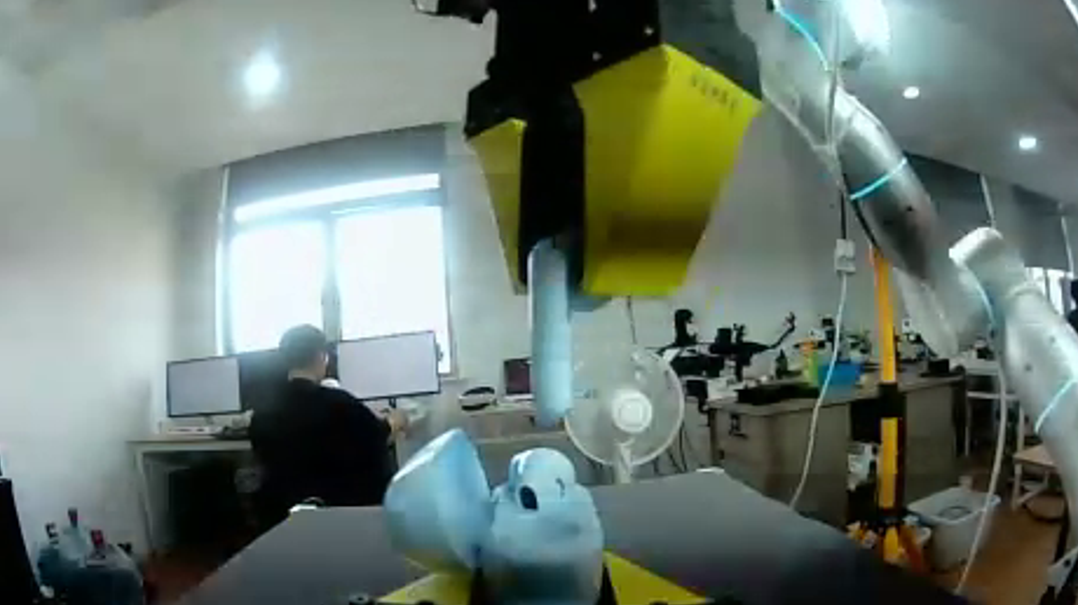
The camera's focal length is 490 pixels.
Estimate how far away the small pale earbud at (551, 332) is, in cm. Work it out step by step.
Actual size ~ 3.4 cm
Opposite edges: (548, 238), (554, 425)
Apparent size = sqrt((554 - 548)**2 + (425 - 238)**2) = 187 px
Depth = focal length * actual size / apparent size = 490 * 3.4 / 187 = 8.9 cm
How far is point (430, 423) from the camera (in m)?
2.436
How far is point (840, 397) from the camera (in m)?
1.570
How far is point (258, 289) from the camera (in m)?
2.846
